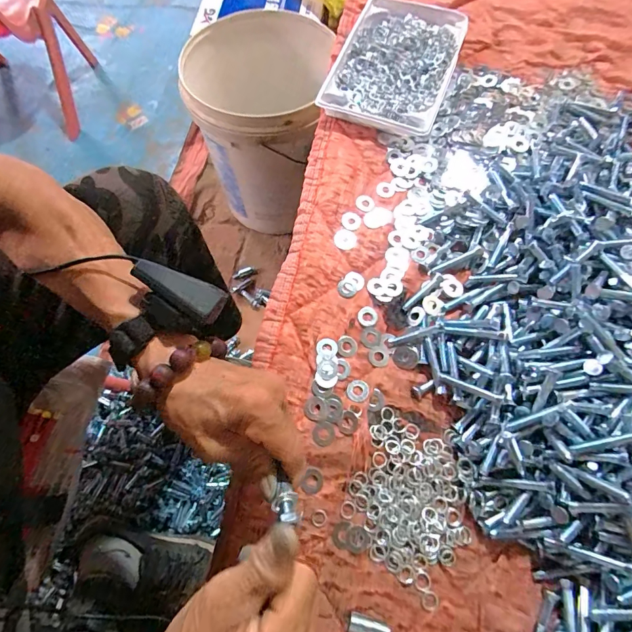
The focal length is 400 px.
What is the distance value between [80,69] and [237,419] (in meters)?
1.24

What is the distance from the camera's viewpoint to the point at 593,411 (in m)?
0.34

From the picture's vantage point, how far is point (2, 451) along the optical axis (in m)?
0.43

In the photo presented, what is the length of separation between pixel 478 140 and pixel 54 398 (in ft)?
2.11

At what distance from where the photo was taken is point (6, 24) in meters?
0.78

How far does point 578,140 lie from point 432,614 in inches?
20.21

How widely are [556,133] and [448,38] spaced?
208 mm

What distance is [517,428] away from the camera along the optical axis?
13.80 inches

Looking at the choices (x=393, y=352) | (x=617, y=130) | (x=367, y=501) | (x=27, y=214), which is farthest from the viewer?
(x=617, y=130)

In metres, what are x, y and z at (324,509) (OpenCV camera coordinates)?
(0.007, 0.174, 0.367)

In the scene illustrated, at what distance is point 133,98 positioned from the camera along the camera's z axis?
3.520 ft

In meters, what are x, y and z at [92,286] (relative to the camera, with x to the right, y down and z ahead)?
(-0.177, -0.024, 0.311)

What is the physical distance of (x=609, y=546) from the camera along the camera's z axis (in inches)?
12.79

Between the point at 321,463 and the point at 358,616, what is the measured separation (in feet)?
0.39

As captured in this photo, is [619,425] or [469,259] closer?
[619,425]

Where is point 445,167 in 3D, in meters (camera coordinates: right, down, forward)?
(0.157, -0.182, 0.482)

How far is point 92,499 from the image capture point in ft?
2.24

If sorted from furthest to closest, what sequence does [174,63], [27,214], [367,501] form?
[174,63] > [367,501] > [27,214]

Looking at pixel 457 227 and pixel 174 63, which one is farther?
pixel 174 63

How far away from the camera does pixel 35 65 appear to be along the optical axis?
105.5 centimetres

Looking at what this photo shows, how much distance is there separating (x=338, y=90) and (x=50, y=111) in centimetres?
94.5

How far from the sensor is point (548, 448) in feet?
1.14
